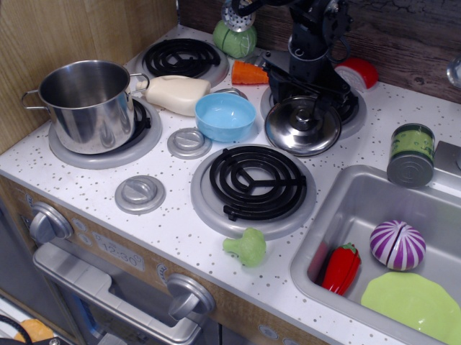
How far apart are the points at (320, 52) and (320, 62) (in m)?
0.03
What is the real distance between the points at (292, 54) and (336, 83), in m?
0.06
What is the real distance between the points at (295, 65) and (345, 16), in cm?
7.8
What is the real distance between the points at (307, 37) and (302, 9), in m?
0.07
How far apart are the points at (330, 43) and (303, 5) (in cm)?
7.6
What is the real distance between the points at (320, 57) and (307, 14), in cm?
8.5
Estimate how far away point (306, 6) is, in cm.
34.0
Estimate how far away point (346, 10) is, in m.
0.41
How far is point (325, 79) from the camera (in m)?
0.47
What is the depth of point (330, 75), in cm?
46.6
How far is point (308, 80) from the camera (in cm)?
46.4
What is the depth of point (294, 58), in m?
0.44
